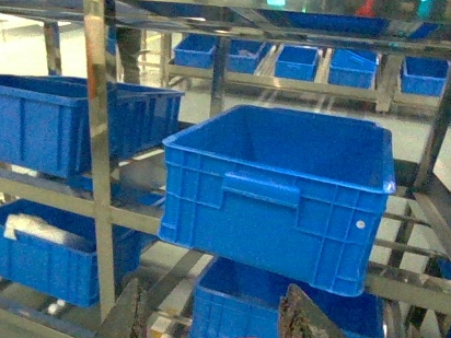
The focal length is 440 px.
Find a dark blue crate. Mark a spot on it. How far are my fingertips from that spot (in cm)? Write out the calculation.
Where the fingertips would meet: pixel (211, 296), depth ≈ 10.1 cm
Dark blue crate: pixel (299, 179), depth ≈ 57.9 cm
Forward = object depth - fingertip depth = 57.9 - 10.1 = 47.8 cm
Right of the fingertips ≈ 15.8 cm
Down from the fingertips ≈ -4.5 cm
Straight-line distance = √(forward² + right² + down²) = √(47.8² + 15.8² + (-4.5)²) = 50.5 cm
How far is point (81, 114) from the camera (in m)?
0.932
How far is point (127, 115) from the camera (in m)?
1.130
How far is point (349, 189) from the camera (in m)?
0.560
